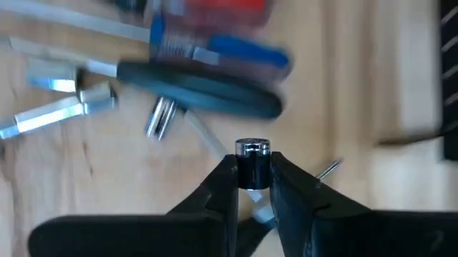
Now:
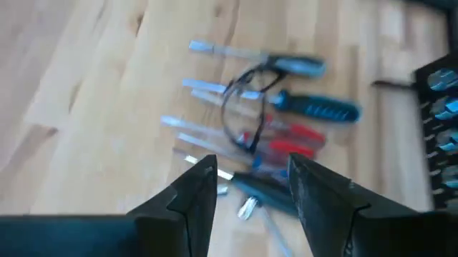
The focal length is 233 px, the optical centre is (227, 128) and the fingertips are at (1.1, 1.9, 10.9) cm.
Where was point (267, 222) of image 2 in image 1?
[201, 136]
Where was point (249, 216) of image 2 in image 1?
[164, 132]
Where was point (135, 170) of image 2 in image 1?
out of view
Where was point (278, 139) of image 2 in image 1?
out of view
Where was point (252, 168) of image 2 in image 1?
[152, 46]
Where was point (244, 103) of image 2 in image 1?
out of view
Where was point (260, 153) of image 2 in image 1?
[164, 16]
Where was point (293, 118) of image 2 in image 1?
out of view
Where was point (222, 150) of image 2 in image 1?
[91, 21]
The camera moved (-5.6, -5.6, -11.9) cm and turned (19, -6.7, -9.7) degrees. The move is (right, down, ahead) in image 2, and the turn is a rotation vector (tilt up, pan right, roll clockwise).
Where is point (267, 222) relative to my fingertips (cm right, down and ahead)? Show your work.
Same point in image 1: (201, 136)
Lens distortion: small
With the camera's turn undone = (201, 136) rotated by (-19, 6.7, 9.7) degrees = (220, 214)
Parallax in x = 220 - 267 = -47 px
Pixels from centre = 220 - 227 = -7 px
Depth = (focal length × move right - pixels from centre × move ahead) / parallax = (233 × (-5.6) - (-7) × (-11.9)) / (-47) = (-1304.8 - 83.3) / (-47) = -1388.1 / (-47) = 29.5 cm
Right of the camera = (x - centre x) × depth / focal length = (267 - 227) × 29.5 / 233 = 5.1 cm
Down from the camera = (y - centre y) × depth / focal length = (222 - 128) × 29.5 / 233 = 11.9 cm
Offset = (right, down, depth) - fingertips = (5.1, 11.9, 29.5) - (1.1, 1.9, 10.9) = (4.0, 10.0, 18.6) cm
Between the fingers? no
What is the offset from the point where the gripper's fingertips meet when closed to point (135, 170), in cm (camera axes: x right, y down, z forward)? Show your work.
Same point in image 1: out of view, so can't triangulate
Depth by eye ≈ 27.7 cm
Right of the camera = (x - centre x) × depth / focal length = (135 - 227) × 27.7 / 233 = -10.9 cm
Down from the camera = (y - centre y) × depth / focal length = (170 - 128) × 27.7 / 233 = 5.0 cm
Offset = (right, down, depth) - fingertips = (-10.9, 5.0, 27.7) - (1.1, 1.9, 10.9) = (-12.0, 3.1, 16.8) cm
Between the fingers? no
